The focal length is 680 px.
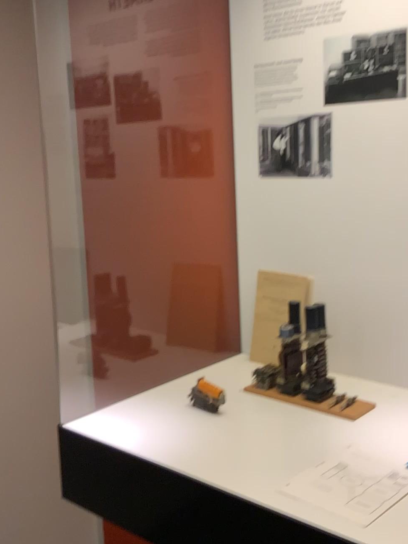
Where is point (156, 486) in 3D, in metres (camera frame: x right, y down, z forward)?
(-0.08, 0.36, 1.17)

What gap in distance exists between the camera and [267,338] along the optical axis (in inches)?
65.2

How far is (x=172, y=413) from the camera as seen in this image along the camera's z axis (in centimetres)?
140

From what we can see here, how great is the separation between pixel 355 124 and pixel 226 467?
0.77m

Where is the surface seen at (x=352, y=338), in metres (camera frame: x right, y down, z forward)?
(0.33, 0.15, 1.53)

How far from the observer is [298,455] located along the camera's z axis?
1.18m

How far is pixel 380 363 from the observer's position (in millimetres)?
1497

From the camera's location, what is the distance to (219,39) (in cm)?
169

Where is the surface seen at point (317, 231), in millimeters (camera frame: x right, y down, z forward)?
(261, -93, 1550)

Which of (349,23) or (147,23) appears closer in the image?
(349,23)

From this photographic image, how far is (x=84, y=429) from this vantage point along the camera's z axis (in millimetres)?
1316

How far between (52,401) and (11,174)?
29.2 inches

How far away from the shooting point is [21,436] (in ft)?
6.95

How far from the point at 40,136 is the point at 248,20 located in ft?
2.60

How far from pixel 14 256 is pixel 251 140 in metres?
0.85

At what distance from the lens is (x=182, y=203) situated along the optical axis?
188 centimetres

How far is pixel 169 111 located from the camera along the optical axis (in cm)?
185

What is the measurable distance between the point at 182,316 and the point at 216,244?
0.85 feet

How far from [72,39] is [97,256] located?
0.68 m
